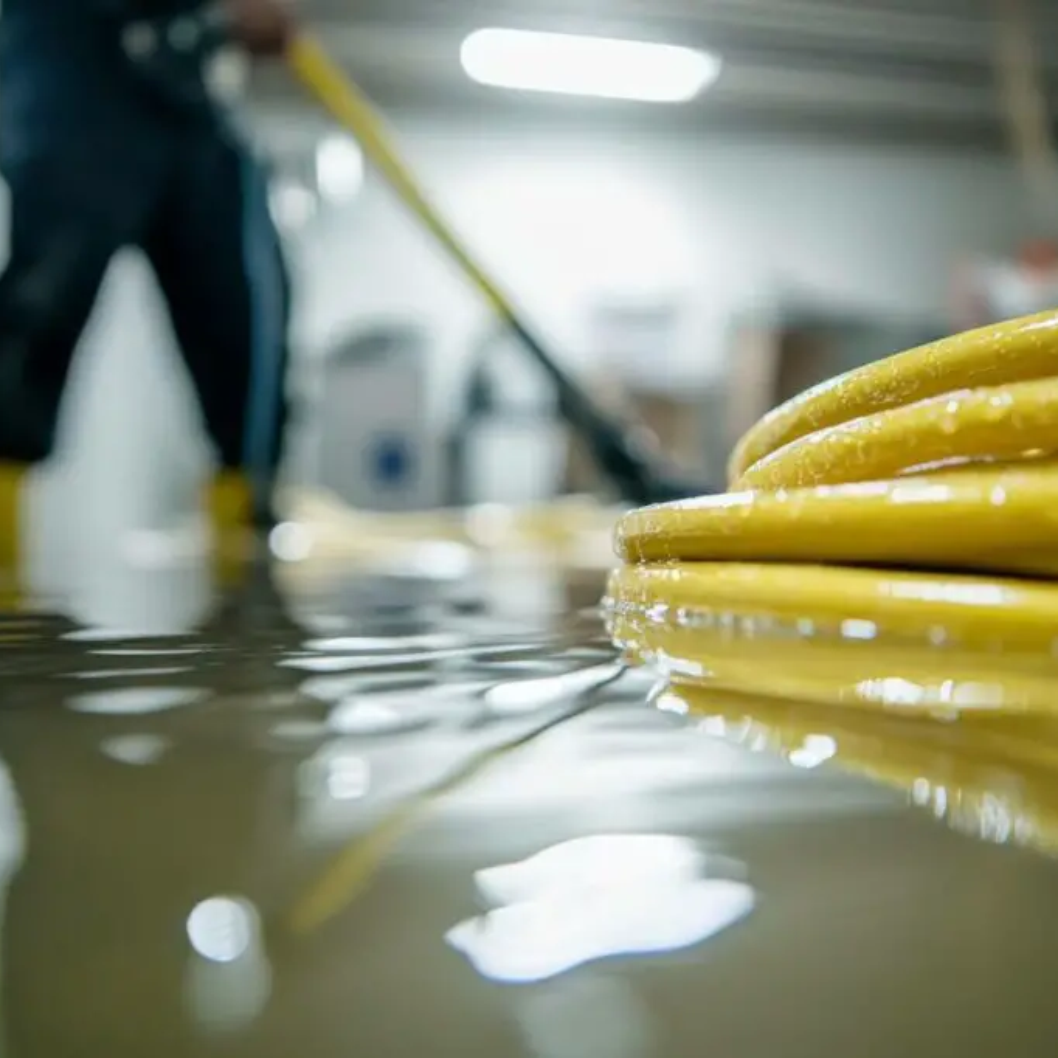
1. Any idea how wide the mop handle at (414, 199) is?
0.03 meters.
